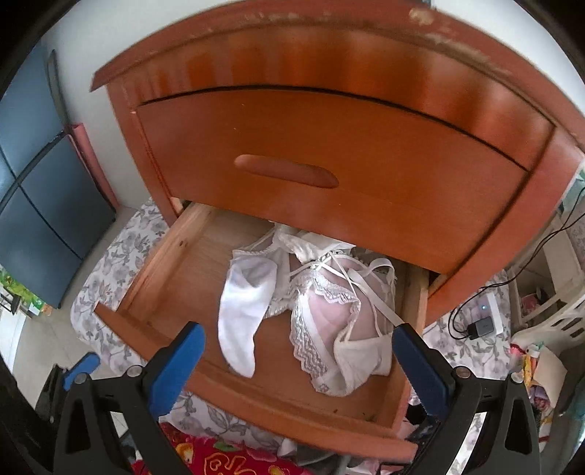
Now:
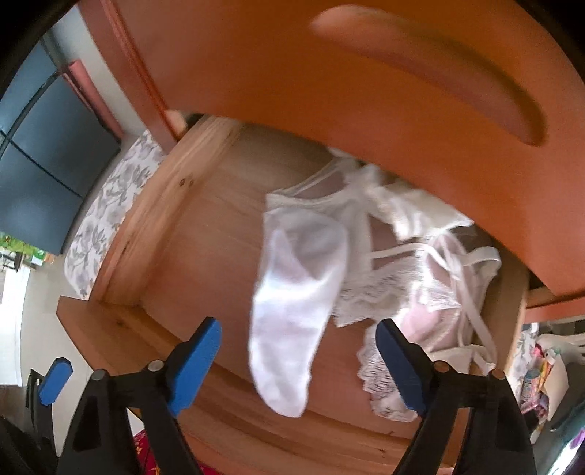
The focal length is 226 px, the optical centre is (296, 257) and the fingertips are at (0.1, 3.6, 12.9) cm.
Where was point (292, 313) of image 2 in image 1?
[243, 307]
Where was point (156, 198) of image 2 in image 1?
[165, 252]
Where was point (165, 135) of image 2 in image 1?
[169, 212]
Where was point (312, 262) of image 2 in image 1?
[254, 281]
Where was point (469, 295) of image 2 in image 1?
[377, 296]
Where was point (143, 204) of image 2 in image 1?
[157, 255]
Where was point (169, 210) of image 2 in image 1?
[172, 261]
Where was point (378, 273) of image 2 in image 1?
[291, 282]
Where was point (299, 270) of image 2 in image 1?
[246, 283]
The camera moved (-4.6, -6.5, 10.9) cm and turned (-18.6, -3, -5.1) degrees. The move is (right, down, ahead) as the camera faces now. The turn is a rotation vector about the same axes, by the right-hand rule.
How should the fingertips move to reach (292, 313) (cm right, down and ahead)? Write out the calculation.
Match in image 1: (243, 307)
Lens distortion: small
Corrected for the turn = (243, 307) rotated by (18.6, 3, 5.1) degrees = (255, 228)
Parallax in y = 228 − 313 = -85 px
Pixels from centre = 228 − 257 = -29 px
Depth = (focal length × move down − pixels from centre × move ahead) / parallax = (226 × (-6.5) − (-29) × 10.9) / (-85) = (-1469 − (-316.1)) / (-85) = -1152.9 / (-85) = 13.6 cm
Right of the camera = (x − centre x) × depth / focal length = (292 − 296) × 13.6 / 226 = -0.2 cm
Down from the camera = (y − centre y) × depth / focal length = (313 − 257) × 13.6 / 226 = 3.4 cm
Offset = (right, down, depth) − fingertips = (-0.2, 3.4, 13.6) − (0.1, 3.6, 12.9) = (-0.3, -0.2, 0.7) cm
Would the fingertips close on that exact spot? maybe
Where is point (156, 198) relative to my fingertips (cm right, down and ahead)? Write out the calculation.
Match in image 1: (165, 252)
Lens distortion: too large to triangulate
Depth by eye ≈ 16.6 cm
Right of the camera ≈ -12.4 cm
Down from the camera ≈ -5.3 cm
Offset = (right, down, depth) − fingertips = (-12.4, -5.3, 16.6) − (0.1, 3.6, 12.9) = (-12.5, -8.9, 3.7) cm
Would the fingertips close on that exact spot? no
